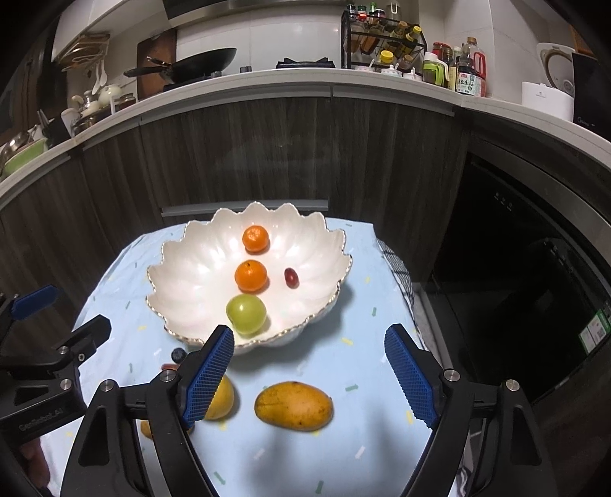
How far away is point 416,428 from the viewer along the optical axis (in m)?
0.178

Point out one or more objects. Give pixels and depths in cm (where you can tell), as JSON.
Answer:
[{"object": "mango", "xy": [293, 406], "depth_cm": 18.3}, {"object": "dark oven", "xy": [516, 268]}, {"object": "yellow lemon", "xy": [222, 398], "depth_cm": 18.2}, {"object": "white scalloped bowl", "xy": [191, 275], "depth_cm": 34.3}, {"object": "checked cloth", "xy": [397, 268], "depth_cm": 37.7}, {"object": "green fruit", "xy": [246, 314], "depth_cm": 25.3}]

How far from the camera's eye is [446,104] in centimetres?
46.0

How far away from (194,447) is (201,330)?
14.8 centimetres

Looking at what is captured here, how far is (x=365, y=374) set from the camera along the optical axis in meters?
0.235

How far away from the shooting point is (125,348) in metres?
0.243

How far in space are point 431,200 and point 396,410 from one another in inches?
25.86

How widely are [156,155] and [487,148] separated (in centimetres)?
94.6

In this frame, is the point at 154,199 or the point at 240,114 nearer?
the point at 240,114

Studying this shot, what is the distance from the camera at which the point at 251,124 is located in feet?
1.761

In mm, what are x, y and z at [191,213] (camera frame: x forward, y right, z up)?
(703, -387, 166)

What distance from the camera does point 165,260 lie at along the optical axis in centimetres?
31.0

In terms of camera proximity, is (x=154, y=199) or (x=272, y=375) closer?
(x=272, y=375)

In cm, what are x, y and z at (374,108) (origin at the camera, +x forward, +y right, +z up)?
(49.9, 17.2, 40.5)

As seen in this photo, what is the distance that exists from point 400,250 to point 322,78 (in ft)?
2.007

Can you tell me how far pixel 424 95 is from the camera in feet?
1.440

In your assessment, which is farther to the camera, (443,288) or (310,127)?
(443,288)

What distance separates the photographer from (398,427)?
0.598 feet
